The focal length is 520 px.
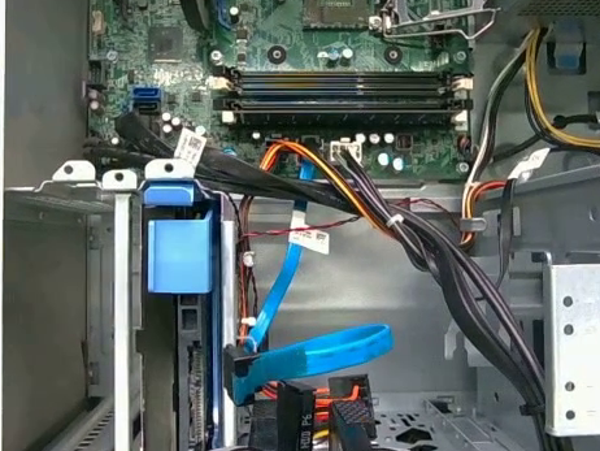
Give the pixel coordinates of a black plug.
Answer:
(295, 407)

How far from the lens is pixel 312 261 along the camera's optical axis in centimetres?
34.4

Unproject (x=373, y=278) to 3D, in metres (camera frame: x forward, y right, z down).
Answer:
(0.347, 0.048, 0.035)

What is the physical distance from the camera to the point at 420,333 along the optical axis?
0.347 metres

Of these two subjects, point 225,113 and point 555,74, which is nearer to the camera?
point 225,113

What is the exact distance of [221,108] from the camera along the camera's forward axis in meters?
0.309

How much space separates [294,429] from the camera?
15.8 centimetres

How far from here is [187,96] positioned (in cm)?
32.3

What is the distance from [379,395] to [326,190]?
0.152 meters

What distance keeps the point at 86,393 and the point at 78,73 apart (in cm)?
19.6

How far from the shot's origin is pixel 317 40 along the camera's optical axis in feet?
1.087

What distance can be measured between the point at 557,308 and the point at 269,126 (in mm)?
198

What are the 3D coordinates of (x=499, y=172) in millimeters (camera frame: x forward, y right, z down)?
(344, 130, -35)

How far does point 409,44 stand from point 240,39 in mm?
109

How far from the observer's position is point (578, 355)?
186 mm

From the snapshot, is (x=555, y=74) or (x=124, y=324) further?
(x=555, y=74)

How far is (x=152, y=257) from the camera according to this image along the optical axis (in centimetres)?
17.9

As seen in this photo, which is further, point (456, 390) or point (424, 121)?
point (456, 390)

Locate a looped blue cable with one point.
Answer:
(314,351)
